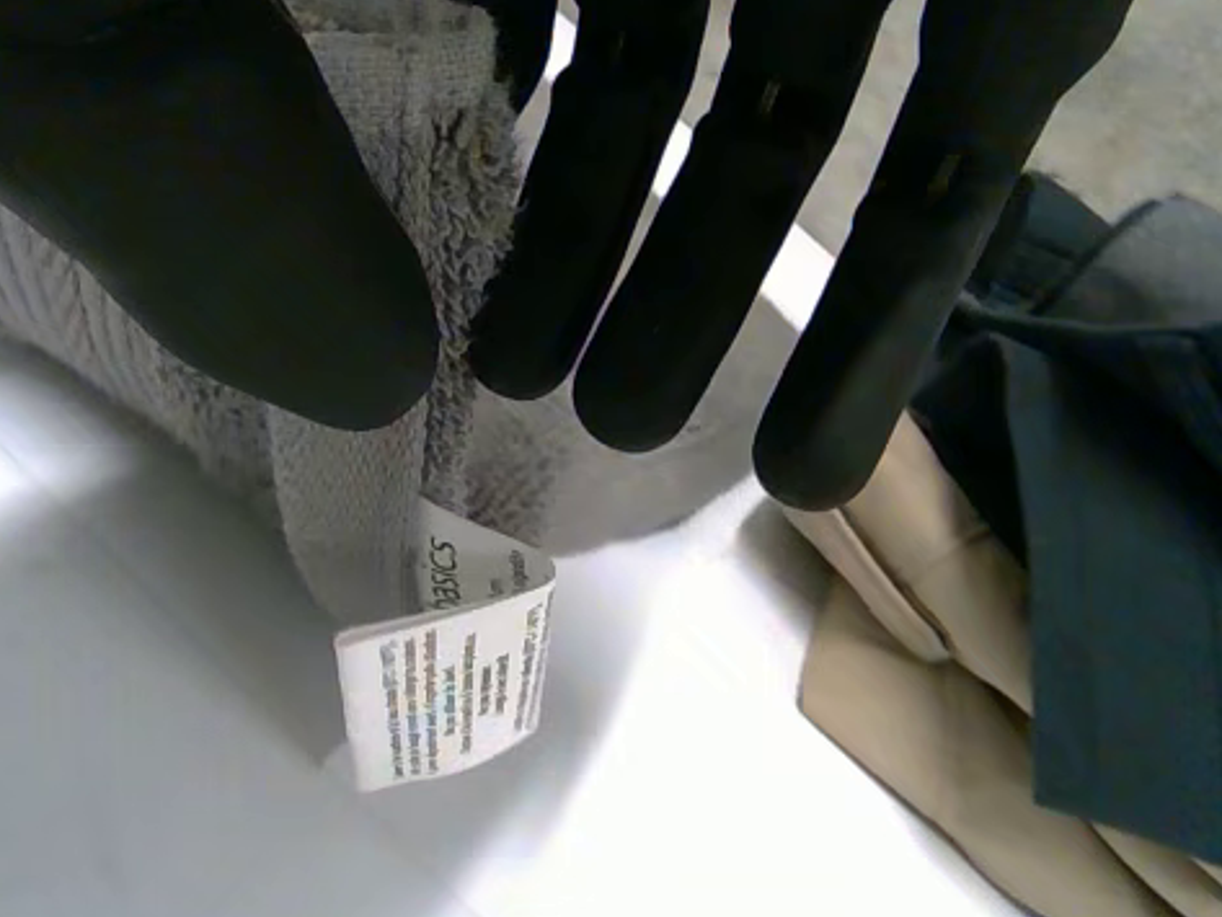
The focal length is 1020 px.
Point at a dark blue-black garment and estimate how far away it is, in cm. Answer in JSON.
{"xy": [1130, 401], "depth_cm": 20.4}
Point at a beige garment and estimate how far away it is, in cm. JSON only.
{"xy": [918, 659], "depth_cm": 24.3}
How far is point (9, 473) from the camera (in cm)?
15.7
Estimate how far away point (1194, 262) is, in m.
0.23
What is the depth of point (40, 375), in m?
0.17
